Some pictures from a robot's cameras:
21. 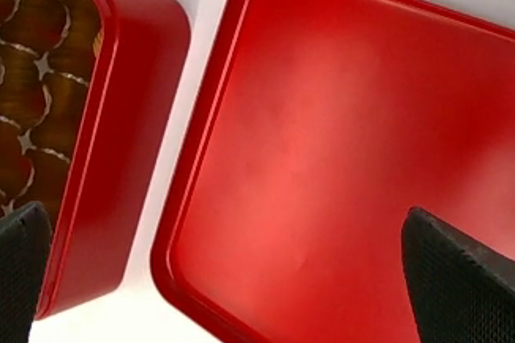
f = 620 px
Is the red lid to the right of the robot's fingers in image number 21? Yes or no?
Yes.

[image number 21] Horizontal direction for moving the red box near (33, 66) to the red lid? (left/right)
right

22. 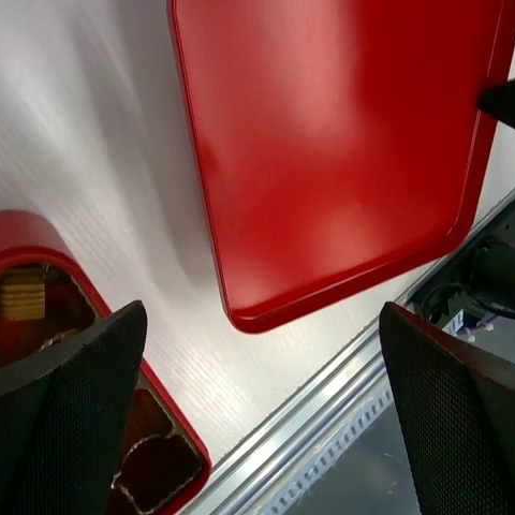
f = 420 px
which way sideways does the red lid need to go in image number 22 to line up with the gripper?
left

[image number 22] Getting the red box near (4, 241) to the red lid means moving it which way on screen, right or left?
right

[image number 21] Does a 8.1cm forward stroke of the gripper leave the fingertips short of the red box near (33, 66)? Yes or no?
Yes.

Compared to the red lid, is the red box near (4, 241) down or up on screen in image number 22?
down

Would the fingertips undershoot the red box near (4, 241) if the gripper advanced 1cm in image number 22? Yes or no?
Yes.

